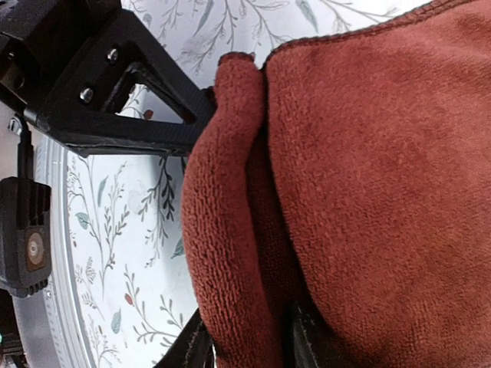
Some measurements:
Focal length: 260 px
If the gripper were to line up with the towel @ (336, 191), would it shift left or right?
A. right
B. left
A. right
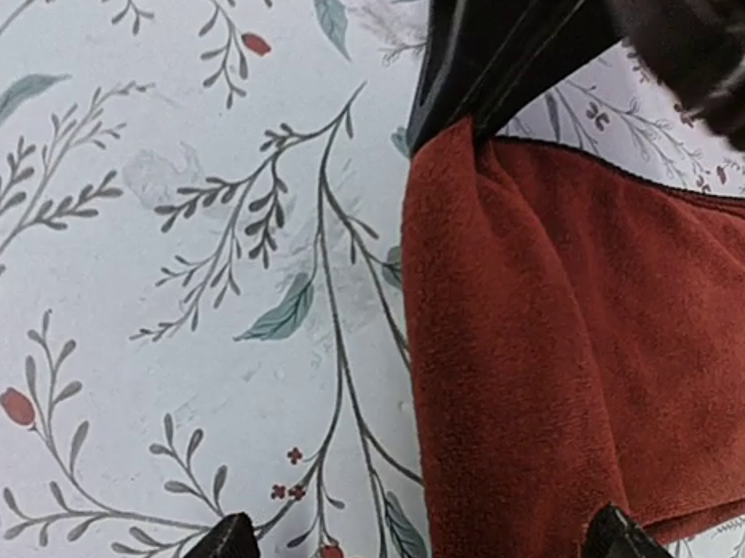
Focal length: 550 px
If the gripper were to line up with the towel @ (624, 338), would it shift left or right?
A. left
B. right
B. right
